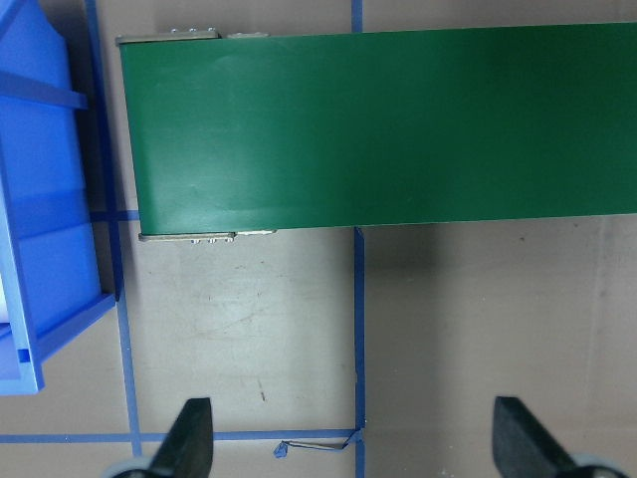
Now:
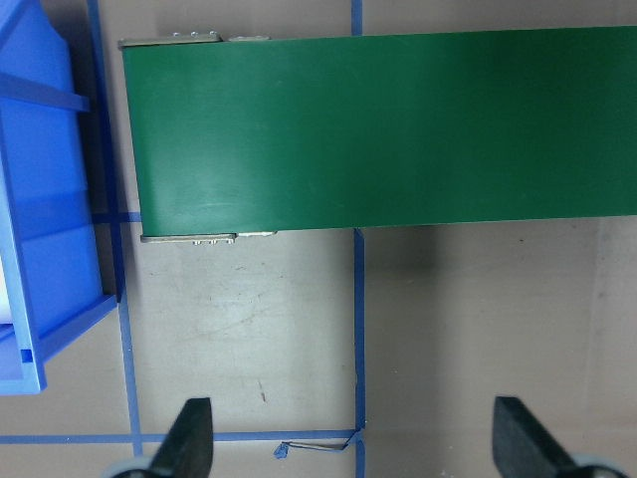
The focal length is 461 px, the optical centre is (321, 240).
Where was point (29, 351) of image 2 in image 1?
[26, 350]
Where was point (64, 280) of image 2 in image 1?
[62, 279]
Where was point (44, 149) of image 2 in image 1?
[41, 147]
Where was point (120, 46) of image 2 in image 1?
[118, 43]
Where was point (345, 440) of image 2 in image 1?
[345, 439]
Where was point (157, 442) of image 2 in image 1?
[157, 442]
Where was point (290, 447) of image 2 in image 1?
[289, 446]
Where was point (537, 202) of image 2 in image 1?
[539, 201]
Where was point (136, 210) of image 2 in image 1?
[135, 208]
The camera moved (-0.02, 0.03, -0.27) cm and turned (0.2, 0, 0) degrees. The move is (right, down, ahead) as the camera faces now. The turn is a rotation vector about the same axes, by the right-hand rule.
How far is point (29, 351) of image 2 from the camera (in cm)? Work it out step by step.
Match in image 1: (26, 350)
Lens distortion: small
With the camera's turn undone = (26, 350) rotated by (-0.2, 0, 0) degrees = (26, 352)
Shift in x = 26 - 29 = -3 px, too small to triangulate
Depth ~ 33.2 cm
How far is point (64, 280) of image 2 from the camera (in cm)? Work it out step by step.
Match in image 1: (62, 279)
Lens distortion: small
With the camera's turn undone = (62, 279) rotated by (-0.2, 0, 0) degrees = (62, 281)
Shift in x = 62 - 64 = -2 px, too small to triangulate
Depth ~ 39.2 cm
